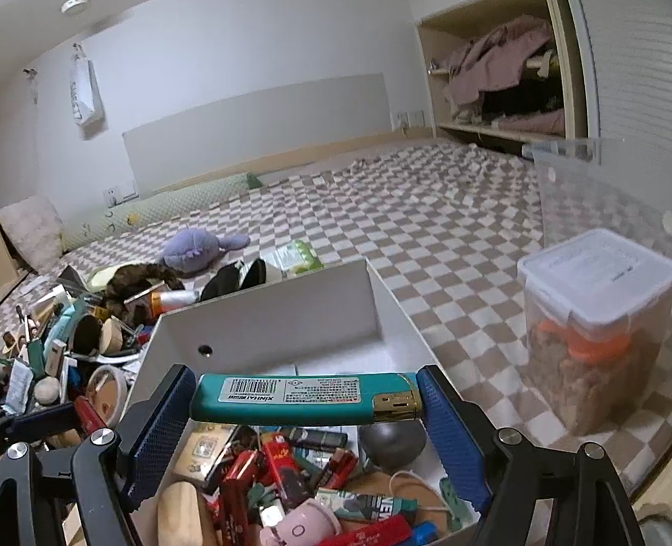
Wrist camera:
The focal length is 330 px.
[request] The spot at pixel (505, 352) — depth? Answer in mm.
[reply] 358
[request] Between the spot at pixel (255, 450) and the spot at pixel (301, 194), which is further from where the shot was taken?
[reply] spot at pixel (301, 194)
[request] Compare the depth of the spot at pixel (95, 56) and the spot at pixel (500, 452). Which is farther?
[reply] spot at pixel (95, 56)
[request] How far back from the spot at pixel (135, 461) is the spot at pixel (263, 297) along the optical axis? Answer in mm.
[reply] 318
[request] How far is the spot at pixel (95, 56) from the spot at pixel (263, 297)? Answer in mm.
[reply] 1418
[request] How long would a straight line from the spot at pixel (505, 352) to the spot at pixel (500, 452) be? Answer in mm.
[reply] 340
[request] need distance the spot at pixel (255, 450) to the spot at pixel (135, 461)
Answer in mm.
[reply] 244
